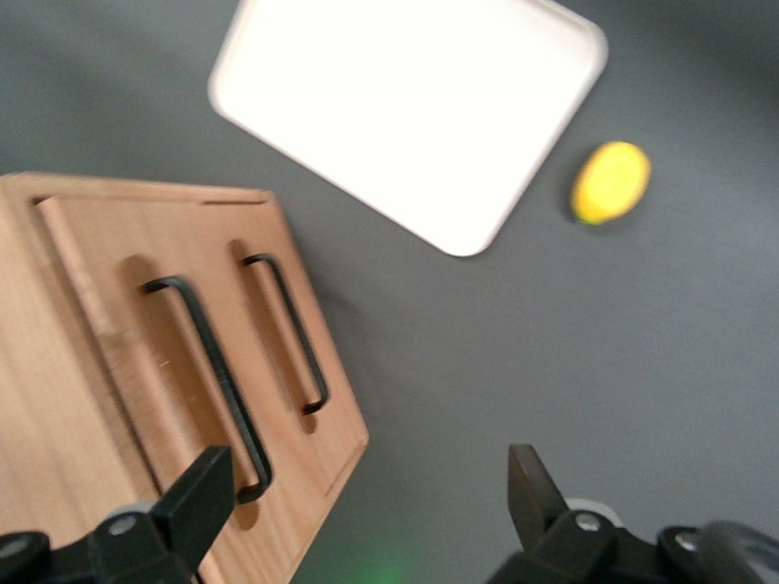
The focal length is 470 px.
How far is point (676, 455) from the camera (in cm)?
52.8
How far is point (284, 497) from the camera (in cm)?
39.3
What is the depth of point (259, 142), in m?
0.57
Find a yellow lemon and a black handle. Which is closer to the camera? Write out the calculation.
Yellow lemon: pixel (612, 181), depth ≈ 45.3 cm
Black handle: pixel (250, 493), depth ≈ 32.9 cm
Compare the depths: 32.9 < 45.3
Closer to the camera: black handle
